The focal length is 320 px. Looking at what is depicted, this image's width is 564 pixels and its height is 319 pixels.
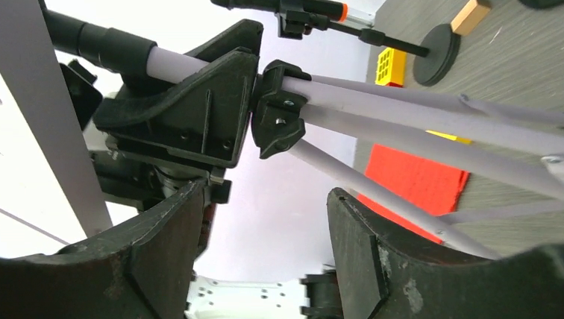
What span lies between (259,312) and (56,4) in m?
0.906

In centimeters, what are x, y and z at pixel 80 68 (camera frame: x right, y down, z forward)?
(-15.2, -6.9, 23.6)

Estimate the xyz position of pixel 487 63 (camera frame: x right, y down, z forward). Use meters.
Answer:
(0.293, -0.137, 0.467)

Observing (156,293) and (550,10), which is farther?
(550,10)

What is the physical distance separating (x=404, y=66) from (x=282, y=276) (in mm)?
588

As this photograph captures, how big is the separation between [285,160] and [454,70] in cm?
48.1

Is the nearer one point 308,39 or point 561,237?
point 561,237

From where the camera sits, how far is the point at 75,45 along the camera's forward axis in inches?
7.11

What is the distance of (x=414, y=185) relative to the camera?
0.564 metres

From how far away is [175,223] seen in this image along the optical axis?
10.2 centimetres

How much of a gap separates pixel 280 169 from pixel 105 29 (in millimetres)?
722

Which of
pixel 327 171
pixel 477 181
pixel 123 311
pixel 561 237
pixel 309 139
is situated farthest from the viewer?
pixel 309 139

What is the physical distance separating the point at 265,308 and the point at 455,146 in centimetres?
39.9

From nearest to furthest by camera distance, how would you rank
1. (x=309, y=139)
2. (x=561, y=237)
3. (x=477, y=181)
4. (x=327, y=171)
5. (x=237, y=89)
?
(x=237, y=89), (x=327, y=171), (x=561, y=237), (x=477, y=181), (x=309, y=139)

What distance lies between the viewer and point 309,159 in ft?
0.719

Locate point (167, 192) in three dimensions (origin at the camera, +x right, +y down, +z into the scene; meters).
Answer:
(-0.108, 0.031, 0.300)

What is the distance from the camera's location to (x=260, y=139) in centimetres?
20.3

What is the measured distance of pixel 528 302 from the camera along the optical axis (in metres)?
0.037

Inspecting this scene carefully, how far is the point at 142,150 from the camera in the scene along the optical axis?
224 millimetres

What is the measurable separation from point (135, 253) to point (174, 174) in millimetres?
198

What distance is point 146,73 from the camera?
7.61 inches

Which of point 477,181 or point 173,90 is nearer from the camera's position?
point 173,90

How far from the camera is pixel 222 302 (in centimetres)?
50.8
